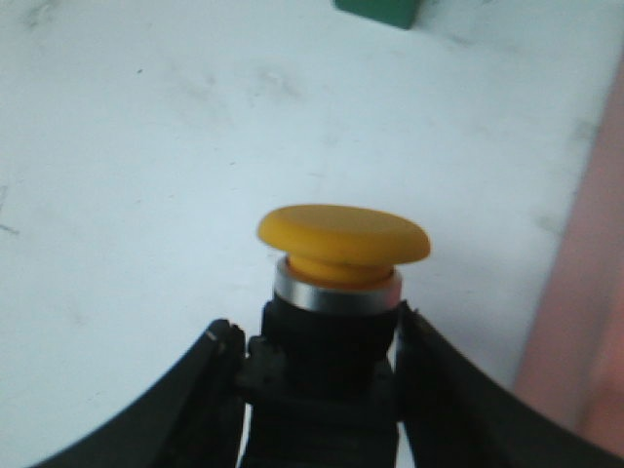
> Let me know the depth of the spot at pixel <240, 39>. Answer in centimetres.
30.2 cm
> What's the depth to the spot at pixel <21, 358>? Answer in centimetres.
31.3 cm
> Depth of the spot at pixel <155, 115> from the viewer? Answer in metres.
0.308 m
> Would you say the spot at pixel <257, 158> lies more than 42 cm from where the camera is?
no
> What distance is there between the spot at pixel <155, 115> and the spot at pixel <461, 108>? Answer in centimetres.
18.8 cm
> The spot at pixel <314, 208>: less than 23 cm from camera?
yes
